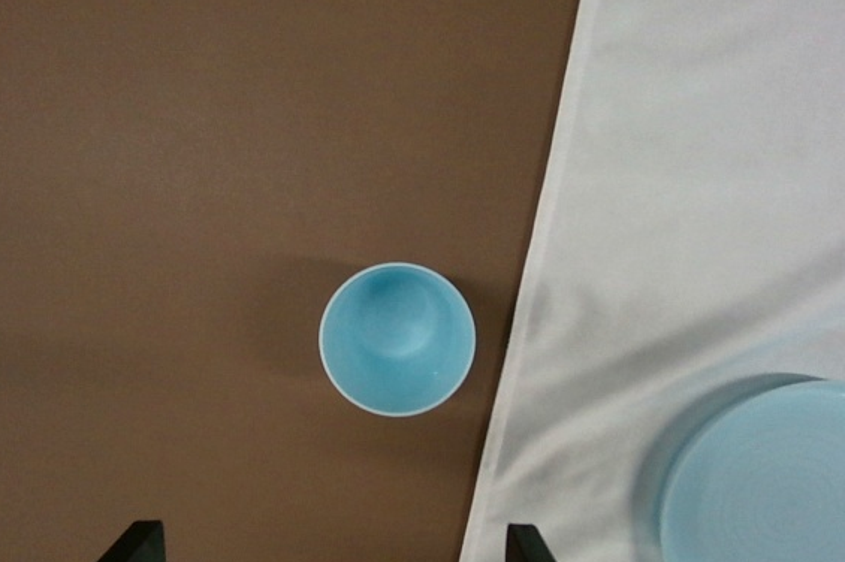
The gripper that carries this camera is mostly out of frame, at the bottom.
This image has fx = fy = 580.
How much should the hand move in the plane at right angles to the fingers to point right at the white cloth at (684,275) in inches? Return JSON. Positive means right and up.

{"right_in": 8.1, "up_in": 3.3}

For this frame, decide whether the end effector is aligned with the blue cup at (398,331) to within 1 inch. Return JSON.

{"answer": false}

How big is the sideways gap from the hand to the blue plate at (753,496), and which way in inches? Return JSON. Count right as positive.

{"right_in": 10.3}

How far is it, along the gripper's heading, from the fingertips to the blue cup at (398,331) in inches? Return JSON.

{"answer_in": 8.2}

